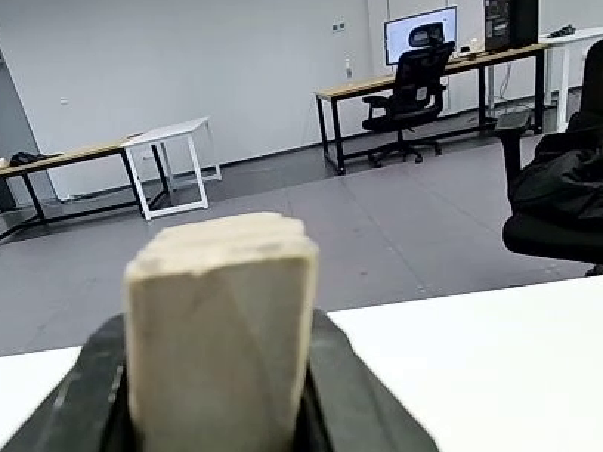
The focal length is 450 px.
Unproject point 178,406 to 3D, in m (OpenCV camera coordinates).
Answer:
(-0.016, 0.024, 0.057)

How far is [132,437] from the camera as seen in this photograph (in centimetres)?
5.7

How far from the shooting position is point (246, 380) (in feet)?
0.191

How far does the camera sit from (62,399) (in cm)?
5.7

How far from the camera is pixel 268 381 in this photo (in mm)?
59

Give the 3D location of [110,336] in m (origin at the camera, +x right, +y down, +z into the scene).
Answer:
(-0.032, 0.018, 0.070)

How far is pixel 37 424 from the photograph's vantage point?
53 mm

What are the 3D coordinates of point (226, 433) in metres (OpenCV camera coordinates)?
(-0.010, 0.029, 0.059)

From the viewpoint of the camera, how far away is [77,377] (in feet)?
0.201

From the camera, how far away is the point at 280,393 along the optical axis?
2.36 inches

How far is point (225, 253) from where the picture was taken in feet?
0.185

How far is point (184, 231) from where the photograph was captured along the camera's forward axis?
0.240ft
